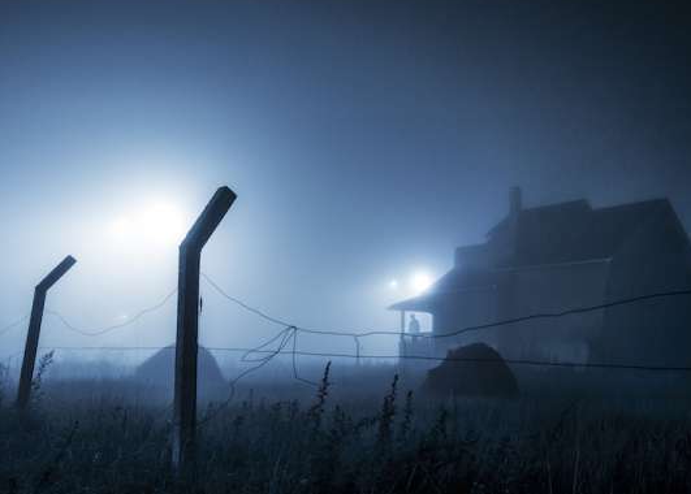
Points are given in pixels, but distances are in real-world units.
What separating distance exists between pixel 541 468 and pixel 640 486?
678mm

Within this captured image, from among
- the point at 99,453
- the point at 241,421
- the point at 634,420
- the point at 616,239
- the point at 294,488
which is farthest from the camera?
the point at 616,239

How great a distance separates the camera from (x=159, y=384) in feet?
58.9

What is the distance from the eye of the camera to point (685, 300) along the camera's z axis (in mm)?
21222

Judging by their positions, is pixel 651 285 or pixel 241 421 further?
pixel 651 285

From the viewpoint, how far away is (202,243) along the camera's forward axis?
14.6 feet

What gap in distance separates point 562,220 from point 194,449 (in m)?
29.7

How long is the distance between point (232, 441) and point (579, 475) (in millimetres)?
3249

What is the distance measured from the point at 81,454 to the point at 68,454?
152 mm

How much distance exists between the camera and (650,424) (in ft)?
26.8

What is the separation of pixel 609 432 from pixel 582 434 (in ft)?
1.03

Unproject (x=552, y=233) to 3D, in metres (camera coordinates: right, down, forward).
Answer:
(11.96, -0.83, 29.16)

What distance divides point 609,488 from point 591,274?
22302 millimetres

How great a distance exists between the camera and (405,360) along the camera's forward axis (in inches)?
983

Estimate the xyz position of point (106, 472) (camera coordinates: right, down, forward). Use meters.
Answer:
(-1.89, 1.77, 3.73)

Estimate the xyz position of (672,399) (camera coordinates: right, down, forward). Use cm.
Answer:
(832, 390, 1328)

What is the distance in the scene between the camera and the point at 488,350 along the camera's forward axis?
13885 millimetres

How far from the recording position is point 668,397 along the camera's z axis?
14.1 metres

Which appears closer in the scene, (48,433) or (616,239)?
(48,433)

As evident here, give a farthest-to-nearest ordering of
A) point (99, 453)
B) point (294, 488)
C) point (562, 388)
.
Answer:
point (562, 388)
point (99, 453)
point (294, 488)

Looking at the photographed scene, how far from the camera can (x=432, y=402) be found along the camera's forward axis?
1143 cm

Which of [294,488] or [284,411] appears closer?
[294,488]

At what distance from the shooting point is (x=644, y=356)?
20.7 metres
